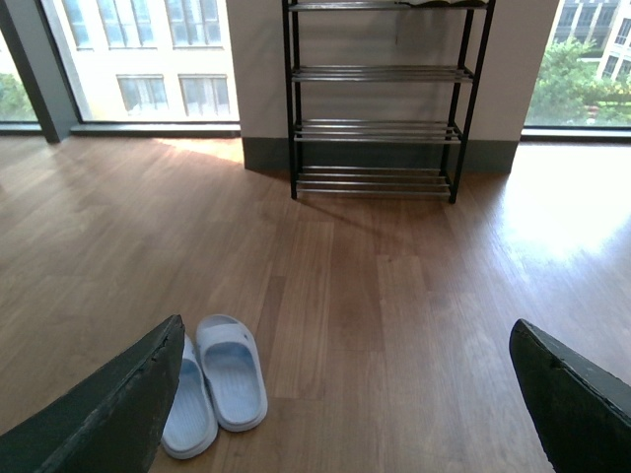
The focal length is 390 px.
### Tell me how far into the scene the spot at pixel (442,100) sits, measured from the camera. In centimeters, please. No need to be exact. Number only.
127

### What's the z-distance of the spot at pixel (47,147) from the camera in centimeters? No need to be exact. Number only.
165

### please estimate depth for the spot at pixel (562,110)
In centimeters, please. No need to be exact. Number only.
165

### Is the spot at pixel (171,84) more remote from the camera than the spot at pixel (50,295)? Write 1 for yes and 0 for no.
1

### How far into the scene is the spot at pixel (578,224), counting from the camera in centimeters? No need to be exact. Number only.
110

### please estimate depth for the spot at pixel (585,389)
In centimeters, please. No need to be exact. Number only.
7

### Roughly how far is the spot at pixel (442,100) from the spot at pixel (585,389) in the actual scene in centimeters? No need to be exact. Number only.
134

